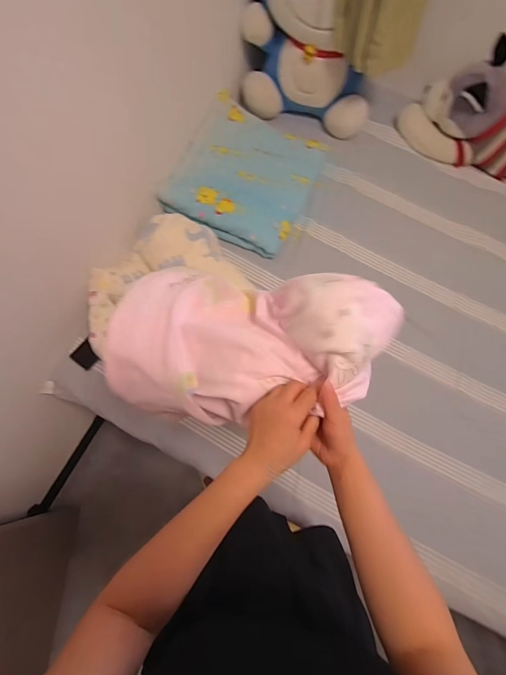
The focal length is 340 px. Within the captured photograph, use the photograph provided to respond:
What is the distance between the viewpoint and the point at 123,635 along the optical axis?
29.9 centimetres

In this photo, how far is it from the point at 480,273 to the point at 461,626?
118.4cm

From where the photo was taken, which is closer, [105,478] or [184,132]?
[184,132]

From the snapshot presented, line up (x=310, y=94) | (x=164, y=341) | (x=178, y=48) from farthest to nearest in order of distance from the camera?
(x=310, y=94) > (x=178, y=48) > (x=164, y=341)

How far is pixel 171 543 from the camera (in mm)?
379

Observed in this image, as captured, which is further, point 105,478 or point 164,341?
point 105,478

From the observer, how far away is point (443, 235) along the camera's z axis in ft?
3.522

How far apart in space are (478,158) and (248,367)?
116.5 centimetres

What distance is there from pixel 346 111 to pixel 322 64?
0.493 feet

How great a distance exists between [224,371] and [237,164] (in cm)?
87.1

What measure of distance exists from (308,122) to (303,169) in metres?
0.211

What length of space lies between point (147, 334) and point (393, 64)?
0.976 meters

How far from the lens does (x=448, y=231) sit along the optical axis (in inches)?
42.34

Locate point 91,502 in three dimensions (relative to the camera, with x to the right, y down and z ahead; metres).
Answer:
(-0.623, 0.638, 1.305)

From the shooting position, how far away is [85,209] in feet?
3.286

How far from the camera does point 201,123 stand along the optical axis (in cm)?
111.7

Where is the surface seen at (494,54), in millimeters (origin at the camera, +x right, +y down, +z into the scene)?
(662, -773, 965)

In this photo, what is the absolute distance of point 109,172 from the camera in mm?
1025

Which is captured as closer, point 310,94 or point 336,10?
point 336,10

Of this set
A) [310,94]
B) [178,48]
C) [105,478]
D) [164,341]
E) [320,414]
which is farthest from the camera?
[105,478]

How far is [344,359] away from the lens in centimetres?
40.4

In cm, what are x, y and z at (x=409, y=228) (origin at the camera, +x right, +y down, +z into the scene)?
(50.3, -34.7, 111.1)

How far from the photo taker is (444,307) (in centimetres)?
101.5
